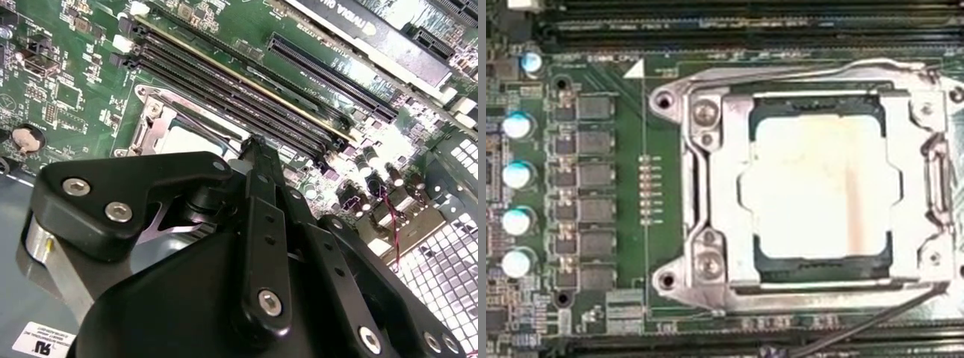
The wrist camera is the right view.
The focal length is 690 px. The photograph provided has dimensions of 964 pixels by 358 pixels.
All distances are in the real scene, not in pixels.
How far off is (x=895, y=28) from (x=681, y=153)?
7.9 cm

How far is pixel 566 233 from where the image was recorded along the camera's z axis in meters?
0.213

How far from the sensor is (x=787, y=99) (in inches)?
8.45

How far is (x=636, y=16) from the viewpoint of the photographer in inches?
8.45

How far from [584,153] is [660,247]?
0.037 metres

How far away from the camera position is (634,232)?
0.707ft

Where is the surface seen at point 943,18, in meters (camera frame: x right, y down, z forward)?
(0.071, -0.052, 0.222)

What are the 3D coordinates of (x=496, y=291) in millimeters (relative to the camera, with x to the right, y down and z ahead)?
(-70, 34, 212)

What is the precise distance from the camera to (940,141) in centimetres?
21.8

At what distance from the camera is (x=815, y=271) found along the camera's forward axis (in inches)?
8.55

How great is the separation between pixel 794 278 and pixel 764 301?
11mm

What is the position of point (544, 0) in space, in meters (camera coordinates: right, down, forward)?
(-0.054, -0.053, 0.201)

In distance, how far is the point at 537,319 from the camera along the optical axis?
213 millimetres

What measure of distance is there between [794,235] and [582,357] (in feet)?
0.240

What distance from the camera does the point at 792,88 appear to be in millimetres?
216

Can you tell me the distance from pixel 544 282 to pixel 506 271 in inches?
0.52

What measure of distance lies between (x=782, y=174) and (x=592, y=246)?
6.2 cm

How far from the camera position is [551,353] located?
20.0 centimetres
